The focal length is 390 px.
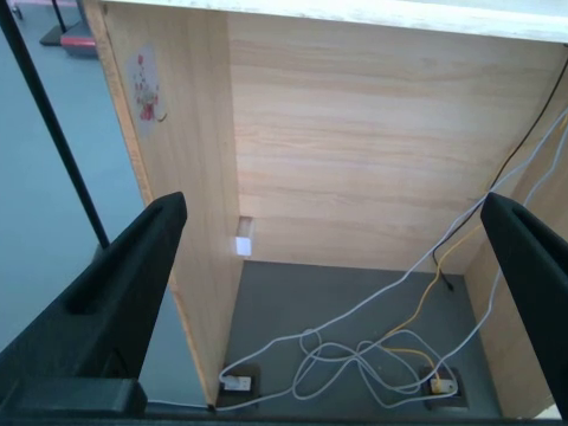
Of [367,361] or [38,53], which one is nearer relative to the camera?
[367,361]

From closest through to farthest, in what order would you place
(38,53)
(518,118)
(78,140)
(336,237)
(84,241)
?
(518,118) < (336,237) < (84,241) < (78,140) < (38,53)

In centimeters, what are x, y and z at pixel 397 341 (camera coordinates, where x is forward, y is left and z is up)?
(110.8, -32.2, -36.6)

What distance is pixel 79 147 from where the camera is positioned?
1861 mm

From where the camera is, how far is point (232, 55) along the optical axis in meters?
0.824

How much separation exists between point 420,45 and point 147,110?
59.7 centimetres

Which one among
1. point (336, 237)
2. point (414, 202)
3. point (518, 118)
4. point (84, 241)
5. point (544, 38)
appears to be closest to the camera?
point (544, 38)

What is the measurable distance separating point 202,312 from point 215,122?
35.4 centimetres

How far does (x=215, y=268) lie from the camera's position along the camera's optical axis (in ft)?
2.789

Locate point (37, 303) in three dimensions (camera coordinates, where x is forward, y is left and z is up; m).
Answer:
(1.234, 0.727, -0.270)

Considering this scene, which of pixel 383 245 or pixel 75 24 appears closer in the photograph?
pixel 383 245

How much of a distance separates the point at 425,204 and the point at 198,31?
0.739 m

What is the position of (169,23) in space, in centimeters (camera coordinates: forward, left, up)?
(45.9, 12.5, 21.0)

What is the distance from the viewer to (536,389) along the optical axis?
875mm

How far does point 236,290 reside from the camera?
1.163 metres

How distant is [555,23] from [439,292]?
3.449ft

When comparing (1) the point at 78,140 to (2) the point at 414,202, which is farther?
(1) the point at 78,140

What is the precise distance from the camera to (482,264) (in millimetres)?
1145

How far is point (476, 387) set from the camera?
1.037 m

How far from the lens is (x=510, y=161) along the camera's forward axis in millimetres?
946

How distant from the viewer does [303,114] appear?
0.907 metres

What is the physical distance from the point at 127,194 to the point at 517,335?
4.808 ft

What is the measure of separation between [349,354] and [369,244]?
12.76 inches
